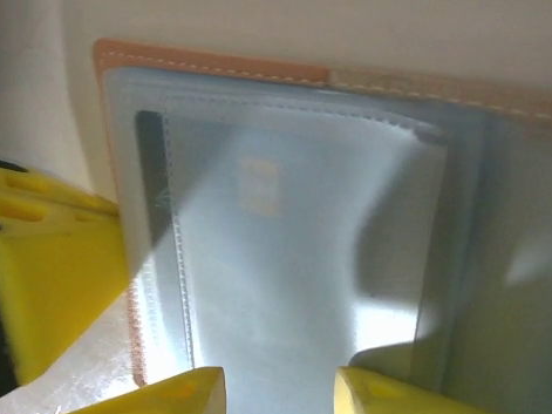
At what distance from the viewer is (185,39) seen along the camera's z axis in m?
0.092

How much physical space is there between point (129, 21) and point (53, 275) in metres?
0.056

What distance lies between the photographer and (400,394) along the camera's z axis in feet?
0.250

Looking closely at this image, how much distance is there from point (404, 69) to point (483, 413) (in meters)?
0.054

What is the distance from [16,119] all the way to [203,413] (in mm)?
108

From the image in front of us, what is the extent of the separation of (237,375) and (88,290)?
1.58 inches

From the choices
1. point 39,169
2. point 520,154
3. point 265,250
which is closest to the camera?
point 520,154

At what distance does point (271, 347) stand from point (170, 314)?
29 millimetres

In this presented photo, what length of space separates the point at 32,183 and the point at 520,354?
0.117 m

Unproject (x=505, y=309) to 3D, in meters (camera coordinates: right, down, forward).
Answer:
(0.038, 0.017, 0.075)

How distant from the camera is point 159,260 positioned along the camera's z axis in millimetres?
108

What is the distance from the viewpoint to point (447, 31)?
0.218ft

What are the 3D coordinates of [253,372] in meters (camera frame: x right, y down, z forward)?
(-0.005, 0.038, 0.104)

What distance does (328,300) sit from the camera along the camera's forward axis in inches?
3.40

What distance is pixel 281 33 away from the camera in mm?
81

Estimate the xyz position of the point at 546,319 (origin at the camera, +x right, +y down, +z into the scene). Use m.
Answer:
(0.043, 0.018, 0.071)

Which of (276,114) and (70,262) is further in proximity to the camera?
(70,262)

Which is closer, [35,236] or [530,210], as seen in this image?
[530,210]

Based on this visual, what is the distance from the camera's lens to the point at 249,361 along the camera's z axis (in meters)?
0.104

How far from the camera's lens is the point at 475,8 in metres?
0.064

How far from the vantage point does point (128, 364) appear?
0.503 ft

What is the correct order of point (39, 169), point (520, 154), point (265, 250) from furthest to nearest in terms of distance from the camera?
point (39, 169)
point (265, 250)
point (520, 154)

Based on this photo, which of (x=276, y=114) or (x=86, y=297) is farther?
(x=86, y=297)
